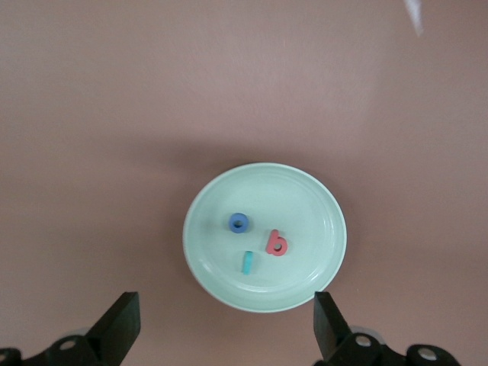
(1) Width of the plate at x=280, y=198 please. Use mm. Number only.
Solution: 195
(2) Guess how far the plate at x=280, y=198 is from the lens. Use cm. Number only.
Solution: 36.2
